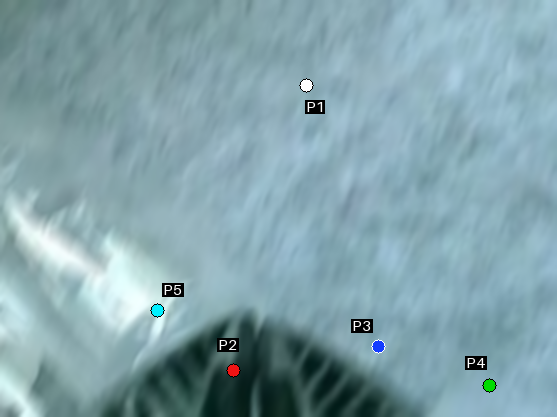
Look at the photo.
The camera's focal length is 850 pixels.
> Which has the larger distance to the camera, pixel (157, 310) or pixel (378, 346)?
pixel (157, 310)
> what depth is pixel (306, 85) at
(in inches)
8.9 inches
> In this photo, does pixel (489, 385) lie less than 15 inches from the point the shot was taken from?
yes
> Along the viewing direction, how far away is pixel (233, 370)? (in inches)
4.7 inches
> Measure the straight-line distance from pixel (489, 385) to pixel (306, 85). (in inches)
3.8 inches
